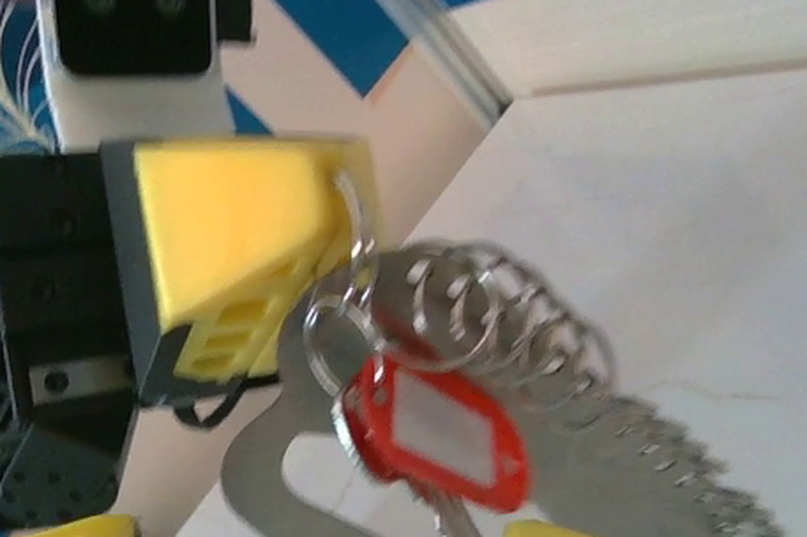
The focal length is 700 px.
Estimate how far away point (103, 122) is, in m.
0.185
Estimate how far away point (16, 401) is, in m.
0.171
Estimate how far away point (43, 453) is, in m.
0.265
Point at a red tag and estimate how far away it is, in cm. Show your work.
Location: (440, 433)
Endpoints: (361, 406), (525, 456)
Span in pixels = sqrt((525 - 361)**2 + (456 - 406)**2) = 171 px
Real span ~ 3.2 cm
Distance = focal length * real span / span in pixels = 700 * 3.2 / 171 = 13.1 cm
